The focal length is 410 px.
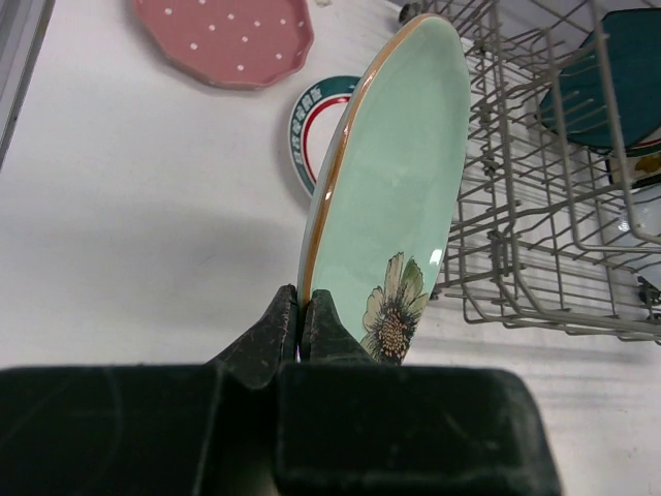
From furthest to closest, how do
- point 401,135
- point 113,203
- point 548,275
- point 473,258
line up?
1. point 548,275
2. point 473,258
3. point 113,203
4. point 401,135

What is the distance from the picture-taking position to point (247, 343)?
9.3 cm

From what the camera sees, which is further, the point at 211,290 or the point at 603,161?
the point at 603,161

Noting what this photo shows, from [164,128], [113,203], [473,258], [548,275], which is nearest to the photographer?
[113,203]

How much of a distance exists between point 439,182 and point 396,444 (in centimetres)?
23.4

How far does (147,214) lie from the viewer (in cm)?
36.0

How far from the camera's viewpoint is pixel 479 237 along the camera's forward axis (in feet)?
1.690

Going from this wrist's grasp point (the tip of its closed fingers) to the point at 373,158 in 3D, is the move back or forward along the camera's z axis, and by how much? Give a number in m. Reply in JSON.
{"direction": "forward", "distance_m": 0.036}

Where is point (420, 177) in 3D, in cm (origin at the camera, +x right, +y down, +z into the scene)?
(5.6, -4.3, 23.2)

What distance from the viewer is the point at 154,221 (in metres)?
0.361

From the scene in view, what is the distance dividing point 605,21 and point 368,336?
0.635 m

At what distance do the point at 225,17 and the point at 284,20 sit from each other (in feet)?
0.235

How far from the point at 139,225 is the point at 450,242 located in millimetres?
345

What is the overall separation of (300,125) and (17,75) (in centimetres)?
25.6

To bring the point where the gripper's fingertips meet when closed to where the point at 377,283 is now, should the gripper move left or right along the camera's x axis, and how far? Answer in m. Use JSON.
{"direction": "right", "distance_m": 0.036}

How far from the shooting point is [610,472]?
0.521 metres

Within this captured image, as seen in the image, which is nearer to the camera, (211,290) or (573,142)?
(211,290)

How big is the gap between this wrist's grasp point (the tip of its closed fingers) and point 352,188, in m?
0.057

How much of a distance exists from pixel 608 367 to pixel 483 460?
68.9 cm

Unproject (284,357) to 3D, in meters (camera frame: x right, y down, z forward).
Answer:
(-0.008, 0.022, 0.086)

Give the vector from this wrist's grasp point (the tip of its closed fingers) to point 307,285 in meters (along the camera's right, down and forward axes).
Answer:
(0.000, -0.006, -0.018)

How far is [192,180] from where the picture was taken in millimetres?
385

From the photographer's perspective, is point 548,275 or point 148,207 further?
point 548,275

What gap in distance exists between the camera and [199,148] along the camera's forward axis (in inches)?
15.60

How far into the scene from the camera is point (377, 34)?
0.545 m

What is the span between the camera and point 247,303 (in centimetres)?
37.8

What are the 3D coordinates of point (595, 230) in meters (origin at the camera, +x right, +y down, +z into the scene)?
(0.427, -0.033, 0.629)
